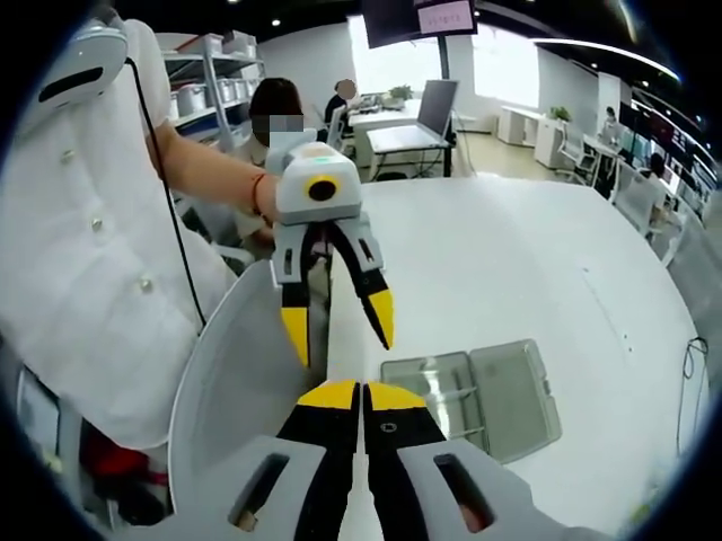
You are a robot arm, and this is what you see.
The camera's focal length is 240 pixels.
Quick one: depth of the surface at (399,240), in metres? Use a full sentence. Looking through the camera, the surface at (399,240) is about 0.52 metres away.
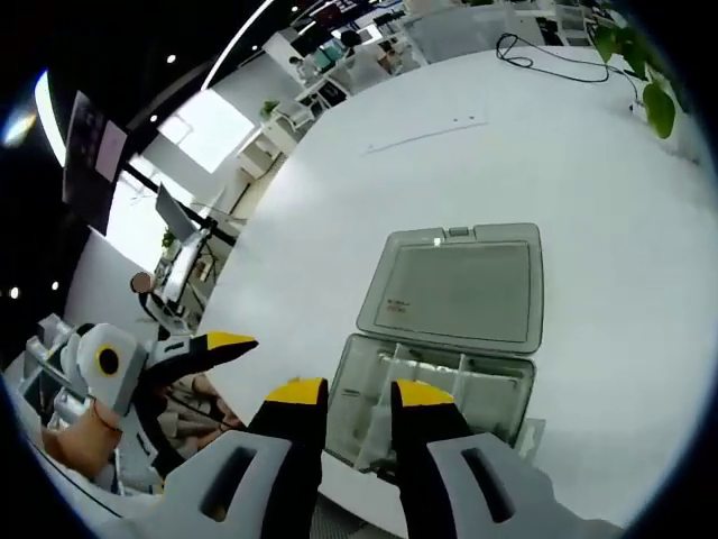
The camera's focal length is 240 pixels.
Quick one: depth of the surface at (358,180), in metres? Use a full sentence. Looking through the camera, the surface at (358,180) is about 0.43 metres away.
